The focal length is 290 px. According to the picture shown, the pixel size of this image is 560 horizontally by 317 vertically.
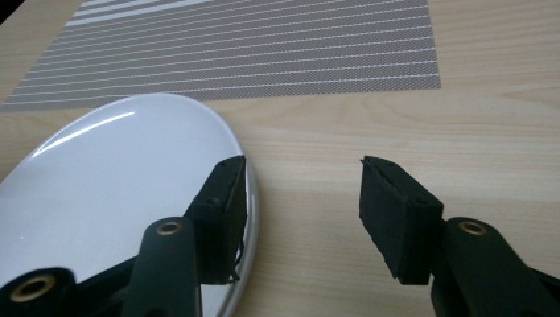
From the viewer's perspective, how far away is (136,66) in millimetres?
294

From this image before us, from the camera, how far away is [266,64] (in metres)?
0.24

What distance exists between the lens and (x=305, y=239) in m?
0.16

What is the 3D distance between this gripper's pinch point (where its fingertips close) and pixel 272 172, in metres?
0.08

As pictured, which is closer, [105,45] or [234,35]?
[234,35]

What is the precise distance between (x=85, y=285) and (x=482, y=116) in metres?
0.20

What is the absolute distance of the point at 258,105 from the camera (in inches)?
8.76

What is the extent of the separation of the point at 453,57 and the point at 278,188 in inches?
5.97

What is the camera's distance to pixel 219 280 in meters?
0.07

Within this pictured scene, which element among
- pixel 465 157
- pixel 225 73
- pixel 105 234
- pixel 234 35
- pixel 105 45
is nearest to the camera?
pixel 465 157

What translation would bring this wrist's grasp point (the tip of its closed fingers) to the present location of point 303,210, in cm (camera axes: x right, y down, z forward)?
(0.5, 2.4, 5.8)

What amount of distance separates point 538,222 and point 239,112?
189mm

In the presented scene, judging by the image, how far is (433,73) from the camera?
0.641 feet

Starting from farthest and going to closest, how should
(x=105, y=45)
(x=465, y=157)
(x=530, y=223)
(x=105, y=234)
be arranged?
(x=105, y=45) > (x=105, y=234) > (x=465, y=157) > (x=530, y=223)

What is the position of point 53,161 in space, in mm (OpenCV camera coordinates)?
(-178, 3, 224)

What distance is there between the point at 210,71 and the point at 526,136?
0.23 metres

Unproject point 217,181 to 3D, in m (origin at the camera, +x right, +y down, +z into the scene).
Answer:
(-0.018, 0.007, 0.083)

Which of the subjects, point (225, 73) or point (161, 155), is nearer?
point (161, 155)

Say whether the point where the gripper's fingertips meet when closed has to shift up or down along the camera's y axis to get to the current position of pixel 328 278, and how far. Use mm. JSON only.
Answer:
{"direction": "down", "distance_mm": 55}

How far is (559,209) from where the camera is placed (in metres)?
0.14

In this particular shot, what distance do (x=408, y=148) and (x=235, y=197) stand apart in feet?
0.42

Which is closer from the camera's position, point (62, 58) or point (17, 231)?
point (17, 231)

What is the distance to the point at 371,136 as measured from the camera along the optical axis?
183mm

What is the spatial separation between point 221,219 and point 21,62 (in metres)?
0.46

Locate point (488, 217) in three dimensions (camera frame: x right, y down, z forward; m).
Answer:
(0.104, 0.030, 0.143)

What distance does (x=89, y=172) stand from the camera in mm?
218

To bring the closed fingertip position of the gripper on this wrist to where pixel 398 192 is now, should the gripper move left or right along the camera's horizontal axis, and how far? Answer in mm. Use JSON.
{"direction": "right", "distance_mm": 22}
